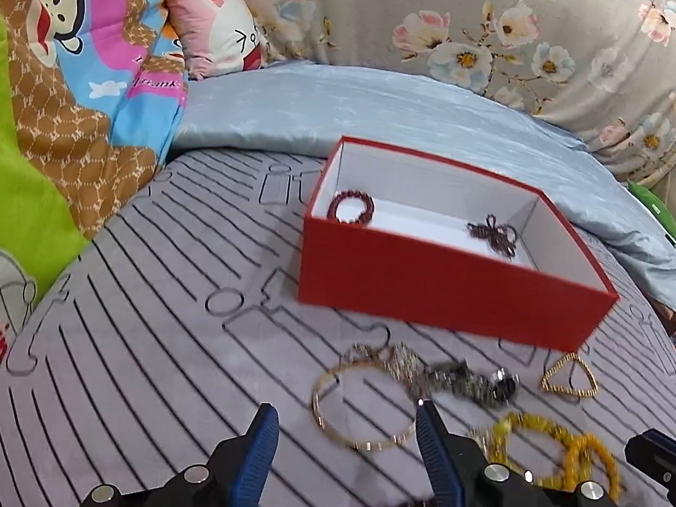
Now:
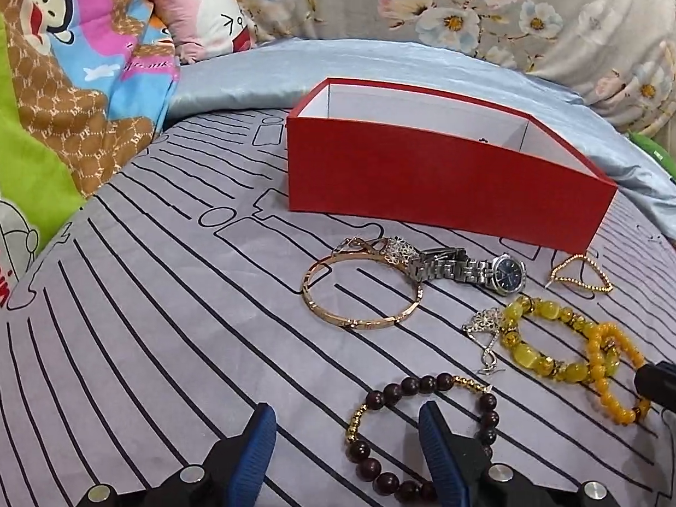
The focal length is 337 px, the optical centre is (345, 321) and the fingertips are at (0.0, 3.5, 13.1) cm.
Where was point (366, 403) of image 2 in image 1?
out of view
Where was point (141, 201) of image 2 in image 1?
[144, 265]
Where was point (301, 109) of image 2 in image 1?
[318, 194]
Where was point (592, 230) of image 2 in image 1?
[588, 330]
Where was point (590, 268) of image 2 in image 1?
[579, 368]
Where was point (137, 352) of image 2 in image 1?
[151, 451]
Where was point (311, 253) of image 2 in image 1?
[320, 360]
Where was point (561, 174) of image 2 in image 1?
[569, 290]
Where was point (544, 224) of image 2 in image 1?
[543, 330]
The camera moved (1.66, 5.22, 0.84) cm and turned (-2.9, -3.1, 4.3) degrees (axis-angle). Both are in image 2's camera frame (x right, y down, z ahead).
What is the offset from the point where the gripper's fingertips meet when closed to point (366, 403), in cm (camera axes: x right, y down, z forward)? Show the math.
Same point in image 1: out of view, so can't triangulate
Estimated depth ≈ 13.1 cm
Right of the camera = (x − centre x) × depth / focal length = (366 − 345) × 13.1 / 337 = 0.8 cm
Down from the camera = (y − centre y) × depth / focal length = (403 − 321) × 13.1 / 337 = 3.2 cm
From the fingertips = (right, down, depth) − fingertips = (0.8, 3.2, 13.1) − (0.0, 3.5, 13.1) = (0.8, -0.3, 0.0) cm
Between the fingers? yes
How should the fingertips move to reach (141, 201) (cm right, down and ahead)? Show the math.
Same point in image 1: (144, 265)
Lens distortion: too large to triangulate
Estimated depth ≈ 22.0 cm
Right of the camera ≈ -16.2 cm
Down from the camera ≈ -9.5 cm
From the fingertips = (right, down, depth) − fingertips = (-16.2, -9.5, 22.0) − (0.0, 3.5, 13.1) = (-16.2, -13.0, 8.9) cm
Between the fingers? no
